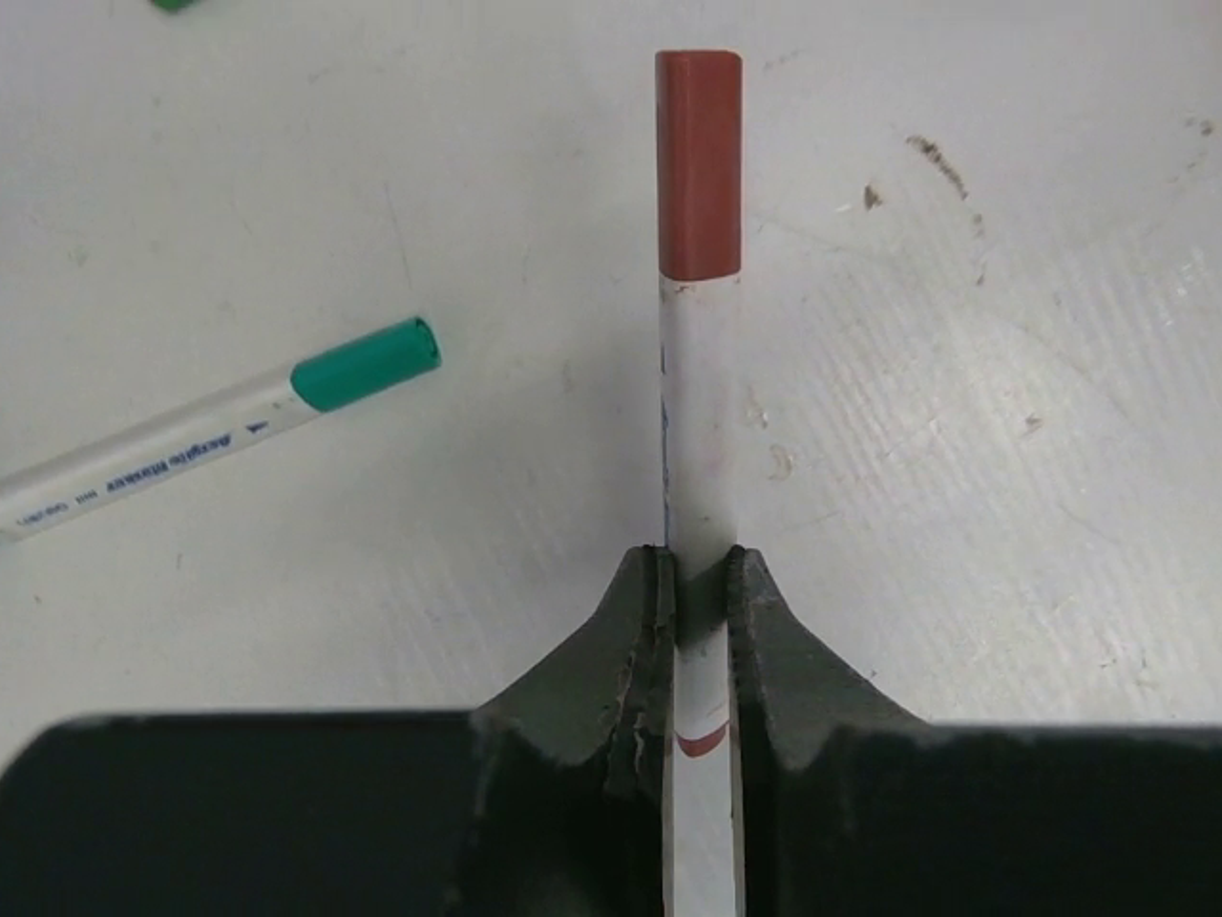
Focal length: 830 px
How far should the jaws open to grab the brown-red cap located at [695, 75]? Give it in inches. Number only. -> 0.4
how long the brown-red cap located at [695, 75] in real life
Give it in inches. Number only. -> 1.2
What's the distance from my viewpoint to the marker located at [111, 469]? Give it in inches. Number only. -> 7.5
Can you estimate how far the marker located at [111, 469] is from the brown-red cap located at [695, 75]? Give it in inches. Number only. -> 6.7
